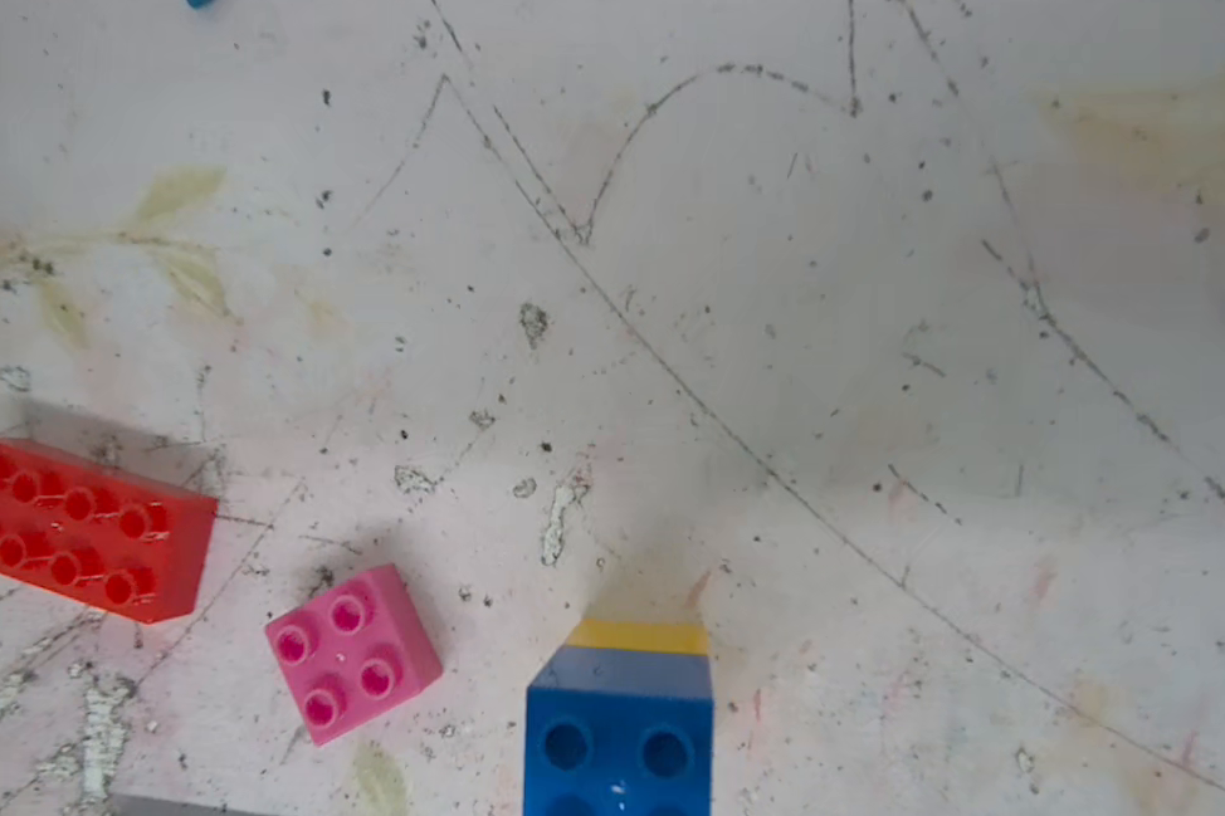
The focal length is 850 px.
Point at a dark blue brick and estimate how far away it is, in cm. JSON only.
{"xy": [618, 722], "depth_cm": 14.0}
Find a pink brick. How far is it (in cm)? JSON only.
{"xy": [359, 659], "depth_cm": 20.9}
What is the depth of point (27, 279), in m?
0.245
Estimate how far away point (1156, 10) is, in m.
0.197
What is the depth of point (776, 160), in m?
0.211
